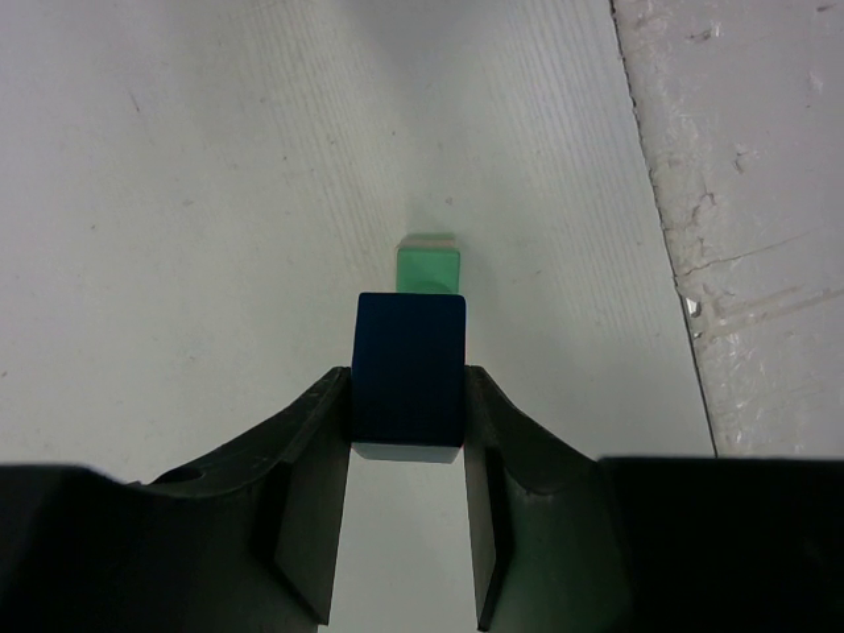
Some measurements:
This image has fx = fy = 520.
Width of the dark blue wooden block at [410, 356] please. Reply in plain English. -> It measures about 0.031 metres.
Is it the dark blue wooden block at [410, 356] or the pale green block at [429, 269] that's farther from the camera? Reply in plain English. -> The pale green block is further away.
